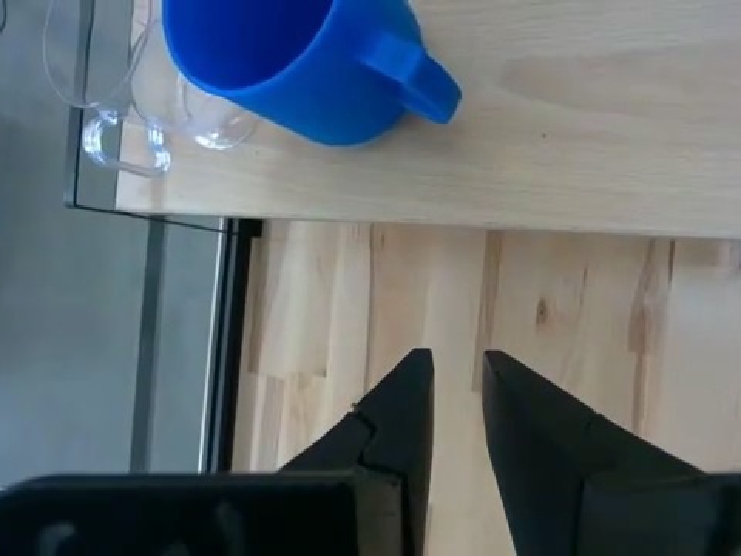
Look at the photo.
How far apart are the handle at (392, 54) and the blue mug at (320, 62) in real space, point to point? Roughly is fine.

3 cm

